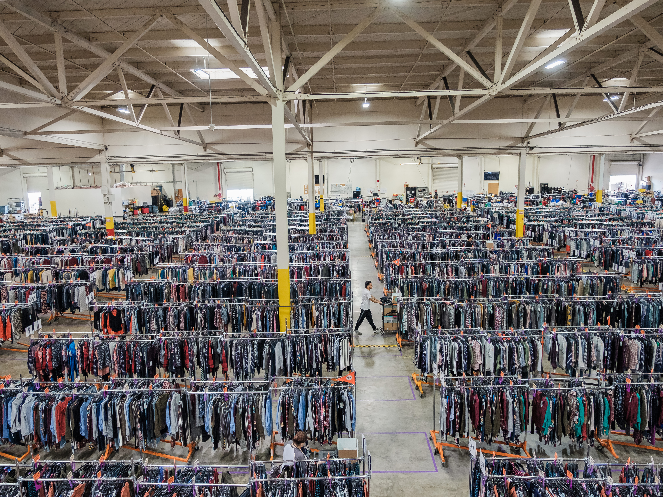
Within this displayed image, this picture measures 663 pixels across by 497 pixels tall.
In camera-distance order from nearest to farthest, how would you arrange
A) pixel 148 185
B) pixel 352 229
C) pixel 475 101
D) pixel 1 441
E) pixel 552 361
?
pixel 1 441 → pixel 552 361 → pixel 475 101 → pixel 352 229 → pixel 148 185

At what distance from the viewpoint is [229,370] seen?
8950mm

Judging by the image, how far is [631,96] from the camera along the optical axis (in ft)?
87.7

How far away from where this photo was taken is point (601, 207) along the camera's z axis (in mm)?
29171

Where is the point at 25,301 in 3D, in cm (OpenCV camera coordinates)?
(-823, 143, 1120)

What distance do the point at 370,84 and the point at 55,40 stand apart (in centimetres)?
1366

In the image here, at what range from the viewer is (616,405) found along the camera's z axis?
6.37 meters

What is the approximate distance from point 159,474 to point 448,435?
4.52m

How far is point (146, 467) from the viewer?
185 inches

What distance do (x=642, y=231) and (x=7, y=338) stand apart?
23539 mm

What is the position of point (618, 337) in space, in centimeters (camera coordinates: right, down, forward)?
(533, 165, 789)

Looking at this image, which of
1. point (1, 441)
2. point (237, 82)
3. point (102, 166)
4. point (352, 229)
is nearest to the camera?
point (1, 441)

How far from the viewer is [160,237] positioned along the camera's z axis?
18065mm

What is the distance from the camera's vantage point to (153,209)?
37.1m

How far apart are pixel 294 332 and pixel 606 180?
44.3m

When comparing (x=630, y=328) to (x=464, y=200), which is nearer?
(x=630, y=328)

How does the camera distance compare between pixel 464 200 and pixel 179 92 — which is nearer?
pixel 179 92

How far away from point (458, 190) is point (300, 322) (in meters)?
26.8

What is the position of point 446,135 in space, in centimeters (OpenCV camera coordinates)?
(659, -651, 2427)

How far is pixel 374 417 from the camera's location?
25.4ft

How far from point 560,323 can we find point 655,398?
360 centimetres

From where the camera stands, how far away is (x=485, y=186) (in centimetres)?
4424

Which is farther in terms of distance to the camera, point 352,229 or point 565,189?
point 565,189
